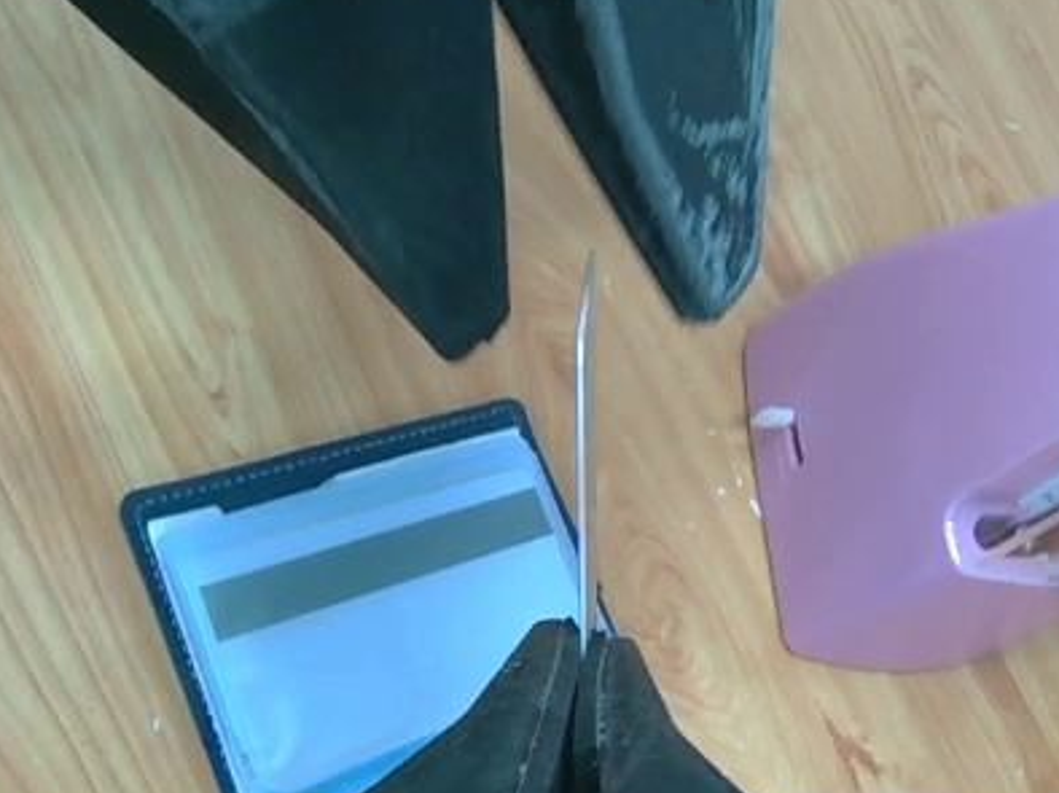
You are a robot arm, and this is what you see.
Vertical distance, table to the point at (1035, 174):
0 cm.
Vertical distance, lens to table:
27 cm.
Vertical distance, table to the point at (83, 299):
0 cm.
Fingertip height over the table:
13 cm.
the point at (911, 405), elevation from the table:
6 cm.
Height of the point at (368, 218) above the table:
12 cm.
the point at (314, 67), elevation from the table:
13 cm.
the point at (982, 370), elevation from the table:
8 cm.
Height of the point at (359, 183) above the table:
13 cm.
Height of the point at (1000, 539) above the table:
7 cm.
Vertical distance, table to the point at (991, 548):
7 cm.
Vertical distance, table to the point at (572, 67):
18 cm.
